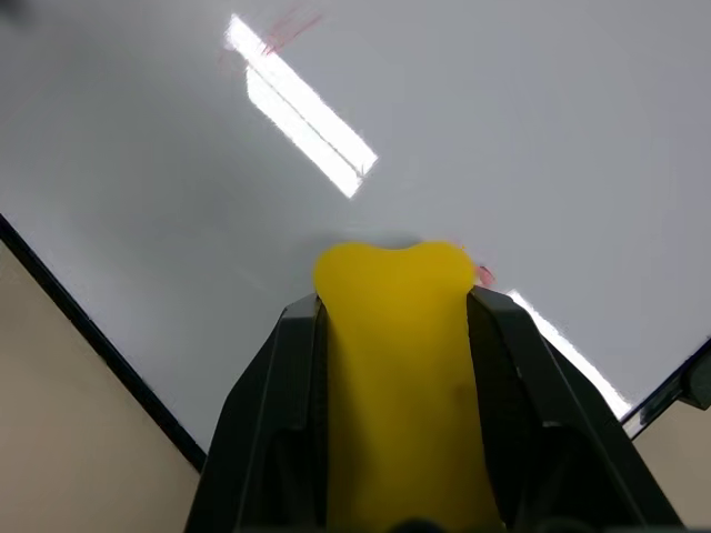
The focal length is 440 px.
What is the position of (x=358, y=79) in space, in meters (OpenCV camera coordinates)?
(0.002, -0.049, 0.115)

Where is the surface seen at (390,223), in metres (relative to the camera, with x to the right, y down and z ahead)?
(0.010, -0.011, 0.112)

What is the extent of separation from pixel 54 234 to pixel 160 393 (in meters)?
0.05

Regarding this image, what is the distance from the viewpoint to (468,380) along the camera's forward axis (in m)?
0.09

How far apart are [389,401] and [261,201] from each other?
59 mm

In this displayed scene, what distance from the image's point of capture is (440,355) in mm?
88

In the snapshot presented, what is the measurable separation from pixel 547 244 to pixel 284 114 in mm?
75

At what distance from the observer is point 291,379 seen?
2.62 inches

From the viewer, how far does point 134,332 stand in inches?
3.97

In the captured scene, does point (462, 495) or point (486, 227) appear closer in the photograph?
point (462, 495)

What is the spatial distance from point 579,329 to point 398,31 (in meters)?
0.09

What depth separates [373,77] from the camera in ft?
0.38

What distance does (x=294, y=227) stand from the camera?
11.1 centimetres

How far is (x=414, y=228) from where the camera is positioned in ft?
0.37

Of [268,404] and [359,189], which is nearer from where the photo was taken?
[268,404]

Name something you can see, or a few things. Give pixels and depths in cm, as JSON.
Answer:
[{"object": "yellow eraser", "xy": [394, 379], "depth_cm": 8.5}, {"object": "board", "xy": [287, 27], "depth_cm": 11.6}]

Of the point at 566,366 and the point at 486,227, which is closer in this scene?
the point at 566,366

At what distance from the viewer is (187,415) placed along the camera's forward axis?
9.8 centimetres
